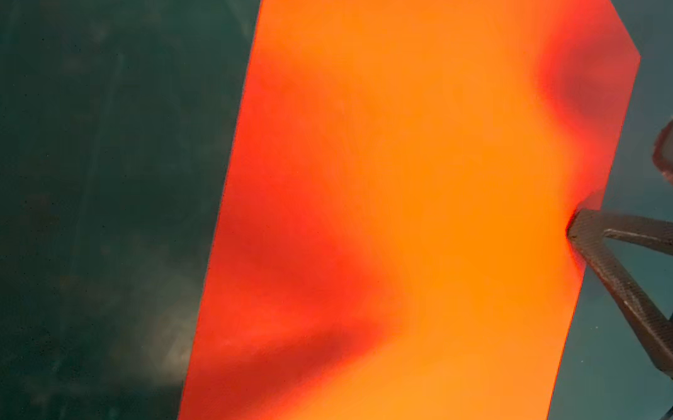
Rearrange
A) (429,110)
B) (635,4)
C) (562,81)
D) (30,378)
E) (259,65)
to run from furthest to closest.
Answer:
(635,4)
(562,81)
(429,110)
(259,65)
(30,378)

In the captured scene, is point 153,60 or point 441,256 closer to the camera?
point 153,60

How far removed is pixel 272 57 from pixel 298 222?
3.4cm

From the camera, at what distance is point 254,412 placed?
0.332 feet

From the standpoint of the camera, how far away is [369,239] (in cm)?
11.9

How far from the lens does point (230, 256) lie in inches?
3.74

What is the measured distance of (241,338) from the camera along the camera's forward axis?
9.8cm

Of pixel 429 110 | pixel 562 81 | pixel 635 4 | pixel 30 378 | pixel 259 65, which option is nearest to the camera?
pixel 30 378

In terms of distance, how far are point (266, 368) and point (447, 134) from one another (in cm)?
8.5

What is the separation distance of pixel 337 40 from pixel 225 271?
0.188 feet

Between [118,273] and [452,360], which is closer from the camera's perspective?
[118,273]

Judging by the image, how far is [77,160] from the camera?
0.253 feet

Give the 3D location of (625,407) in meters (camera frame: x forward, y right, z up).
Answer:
(0.292, 0.219, -0.140)

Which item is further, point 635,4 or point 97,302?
point 635,4

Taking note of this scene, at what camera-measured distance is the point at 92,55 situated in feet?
0.256

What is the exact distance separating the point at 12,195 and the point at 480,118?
0.126 metres

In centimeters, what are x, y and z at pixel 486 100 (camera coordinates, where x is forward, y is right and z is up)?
(14.5, 5.0, 3.3)

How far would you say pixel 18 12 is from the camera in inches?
2.84

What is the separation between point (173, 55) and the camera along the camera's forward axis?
0.281 ft

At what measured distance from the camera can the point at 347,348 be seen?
11.8 cm

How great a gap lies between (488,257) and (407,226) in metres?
0.047

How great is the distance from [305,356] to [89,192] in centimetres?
6.1

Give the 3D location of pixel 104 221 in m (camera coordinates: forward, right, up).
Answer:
(0.080, -0.042, -0.003)
